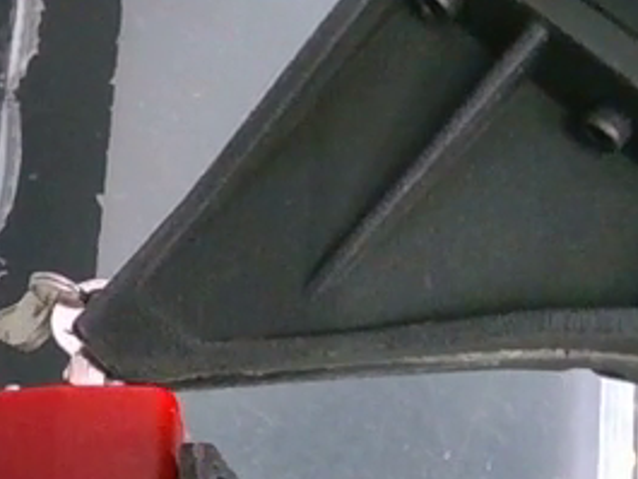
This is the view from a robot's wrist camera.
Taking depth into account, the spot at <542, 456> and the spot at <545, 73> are 53.9 centimeters apart.
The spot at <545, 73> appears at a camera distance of 15.5 centimeters.
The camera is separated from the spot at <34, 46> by 45.3 centimeters.
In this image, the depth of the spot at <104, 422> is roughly 13.5 centimeters.
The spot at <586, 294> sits 15.6 centimeters from the camera.
